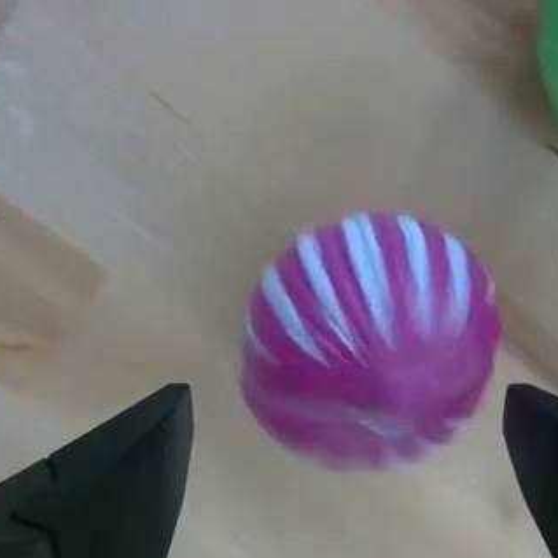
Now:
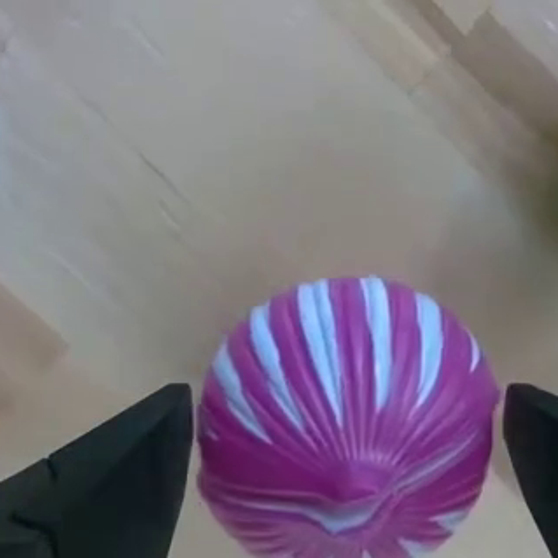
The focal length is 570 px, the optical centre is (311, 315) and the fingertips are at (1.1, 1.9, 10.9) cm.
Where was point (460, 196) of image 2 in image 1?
[440, 94]
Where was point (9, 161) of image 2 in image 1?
[35, 112]
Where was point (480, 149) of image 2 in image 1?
[457, 48]
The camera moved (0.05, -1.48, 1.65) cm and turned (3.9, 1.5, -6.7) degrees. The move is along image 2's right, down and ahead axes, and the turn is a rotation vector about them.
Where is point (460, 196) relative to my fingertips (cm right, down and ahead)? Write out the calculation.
Same point in image 1: (440, 94)
Lens distortion: small
Corrected for the turn = (440, 94) rotated by (-3.9, -1.5, 6.7) degrees = (444, 154)
Shift in y = 154 - 196 = -42 px
Pixels from centre = 154 - 315 = -161 px
Depth = (focal length * move down - pixels from centre * move ahead) / shift = (570 * (-1.48) - (-161) * 1.65) / (-42) = (-843.6 - (-265.65)) / (-42) = -577.95 / (-42) = 13.8 cm
Right of the camera = (x - centre x) * depth / focal length = (460 - 311) * 13.8 / 570 = 3.6 cm
Down from the camera = (y - centre y) * depth / focal length = (196 - 315) * 13.8 / 570 = -2.9 cm
Offset = (right, down, depth) - fingertips = (3.6, -2.9, 13.8) - (1.1, 1.9, 10.9) = (2.5, -4.8, 2.9) cm
Between the fingers? no
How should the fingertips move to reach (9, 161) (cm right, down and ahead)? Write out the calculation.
Same point in image 1: (35, 112)
Lens distortion: small
Corrected for the turn = (35, 112) rotated by (-3.9, -1.5, 6.7) degrees = (46, 121)
Shift in y = 121 - 161 = -40 px
Pixels from centre = 121 - 315 = -194 px
Depth = (focal length * move down - pixels from centre * move ahead) / shift = (570 * (-1.48) - (-194) * 1.65) / (-40) = (-843.6 - (-320.1)) / (-40) = -523.5 / (-40) = 13.1 cm
Right of the camera = (x - centre x) * depth / focal length = (9 - 311) * 13.1 / 570 = -6.9 cm
Down from the camera = (y - centre y) * depth / focal length = (161 - 315) * 13.1 / 570 = -3.5 cm
Offset = (right, down, depth) - fingertips = (-6.9, -3.5, 13.1) - (1.1, 1.9, 10.9) = (-8.0, -5.4, 2.2) cm
Between the fingers? no
